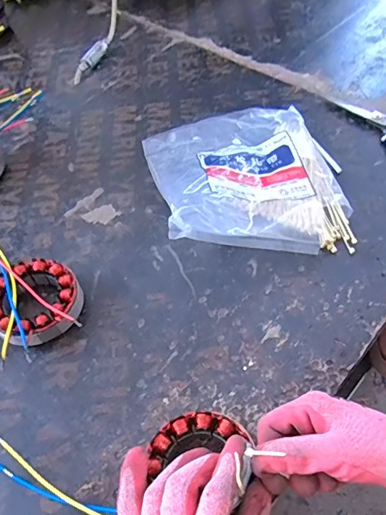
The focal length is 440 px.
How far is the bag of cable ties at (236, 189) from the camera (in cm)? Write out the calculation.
Edges: (149, 168), (341, 170)
True span ≈ 21.8 cm
Span in the image = sqrt((341 - 149)^2 + (170 - 168)^2) = 192 px
Depth = focal length * true span / span in the image = 440 * 21.8 / 192 = 50.0 cm
